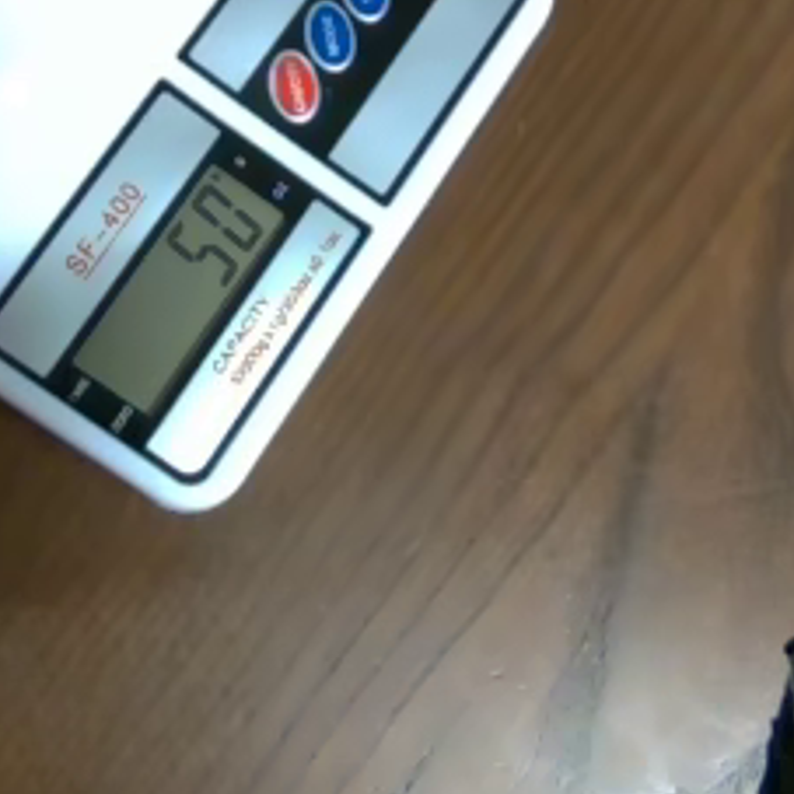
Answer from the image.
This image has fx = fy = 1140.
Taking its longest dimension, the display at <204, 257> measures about 5.1 centimetres.
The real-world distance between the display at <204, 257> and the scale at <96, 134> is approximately 3.4 centimetres.
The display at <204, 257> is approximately 1.9 centimetres in width.
